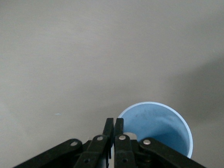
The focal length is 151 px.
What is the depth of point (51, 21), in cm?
30.4
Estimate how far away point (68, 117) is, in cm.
37.8
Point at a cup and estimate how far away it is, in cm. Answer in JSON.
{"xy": [162, 127], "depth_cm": 17.8}
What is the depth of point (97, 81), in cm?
32.8
